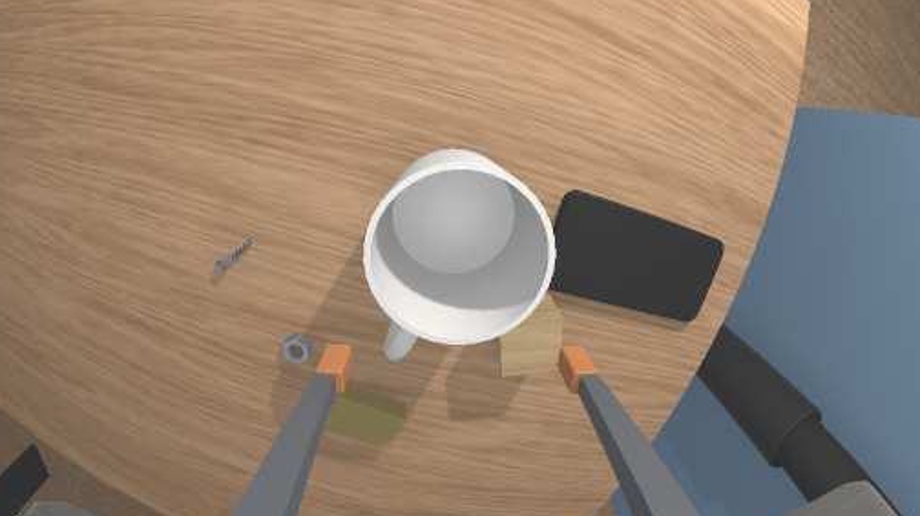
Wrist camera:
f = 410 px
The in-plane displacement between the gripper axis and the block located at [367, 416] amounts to 0.054 m left and 0.132 m down.
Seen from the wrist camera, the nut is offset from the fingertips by 0.110 m left.
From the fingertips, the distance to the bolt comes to 0.200 m.
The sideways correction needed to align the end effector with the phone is 0.129 m right.
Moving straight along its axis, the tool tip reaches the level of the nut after 0.136 m.
